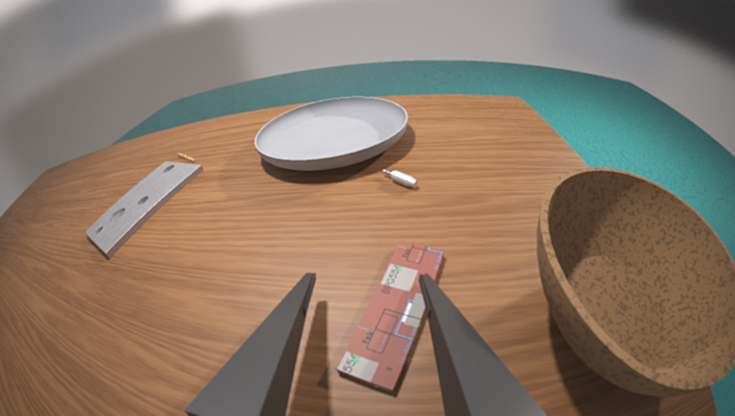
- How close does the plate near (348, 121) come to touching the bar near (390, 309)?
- 109 mm.
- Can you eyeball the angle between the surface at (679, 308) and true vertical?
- 41°.
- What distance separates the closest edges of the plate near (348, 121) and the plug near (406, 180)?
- 21 mm.
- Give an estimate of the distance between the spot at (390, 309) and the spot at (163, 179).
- 351 mm.
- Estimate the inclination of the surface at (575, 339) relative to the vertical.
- 19°.
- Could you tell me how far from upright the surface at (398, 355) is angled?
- 90°.
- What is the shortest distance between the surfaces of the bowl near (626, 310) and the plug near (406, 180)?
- 125 mm.
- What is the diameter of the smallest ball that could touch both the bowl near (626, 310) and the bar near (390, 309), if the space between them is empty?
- 66 mm.
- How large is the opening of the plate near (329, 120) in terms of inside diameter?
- 189 mm.
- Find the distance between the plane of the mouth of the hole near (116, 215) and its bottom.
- 4 mm.
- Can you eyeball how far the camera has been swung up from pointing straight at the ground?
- 51°.
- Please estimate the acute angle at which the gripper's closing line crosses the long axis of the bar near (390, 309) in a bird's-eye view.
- 67°.
